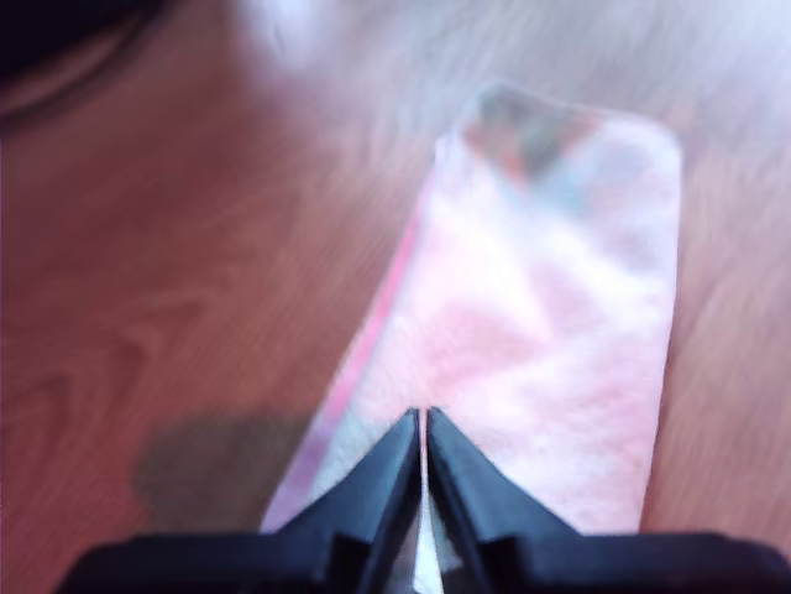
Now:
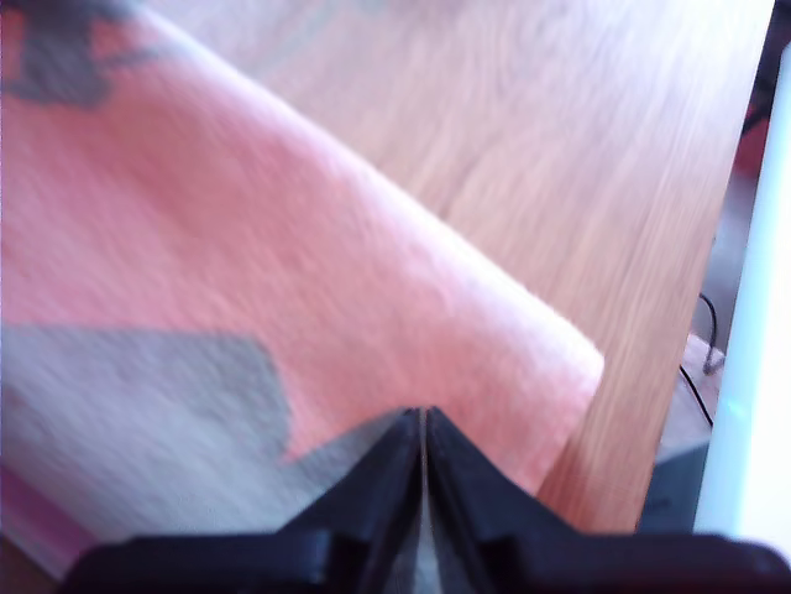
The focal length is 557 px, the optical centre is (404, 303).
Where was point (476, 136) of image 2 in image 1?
[713, 265]
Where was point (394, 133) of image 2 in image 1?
[650, 266]
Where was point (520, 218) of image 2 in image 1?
[754, 329]
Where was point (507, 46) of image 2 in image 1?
[733, 192]
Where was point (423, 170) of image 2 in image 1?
[674, 293]
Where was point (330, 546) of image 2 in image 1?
on the gripper
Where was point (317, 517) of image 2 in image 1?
on the gripper
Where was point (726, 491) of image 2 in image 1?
out of view
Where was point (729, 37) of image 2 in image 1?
out of view
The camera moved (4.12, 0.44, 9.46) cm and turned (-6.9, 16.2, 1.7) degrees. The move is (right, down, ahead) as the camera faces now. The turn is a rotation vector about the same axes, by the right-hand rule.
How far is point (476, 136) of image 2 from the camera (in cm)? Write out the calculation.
Match in image 1: (713, 265)
Lens distortion: small
Corrected for the turn = (713, 265) rotated by (6.9, -16.2, -1.7) degrees = (532, 198)
Shift in y = 198 - 136 = 62 px
Pixels from centre = 198 - 303 = -105 px
Depth = (focal length × move down - pixels from centre × move ahead) / shift = (557 × 0.44 - (-105) × 9.46) / 62 = (245.08 - (-993.3)) / 62 = 1238.38 / 62 = 20.0 cm
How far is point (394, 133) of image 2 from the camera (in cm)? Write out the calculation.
Match in image 1: (650, 266)
Lens distortion: small
Corrected for the turn = (650, 266) rotated by (6.9, -16.2, -1.7) degrees = (479, 198)
Shift in x = 479 - 394 = 85 px
Pixels from centre = 479 - 404 = 75 px
Depth = (focal length × move right - pixels from centre × move ahead) / shift = (557 × 4.12 - 75 × 9.46) / 85 = (2294.84 - 709.5) / 85 = 1585.34 / 85 = 18.7 cm
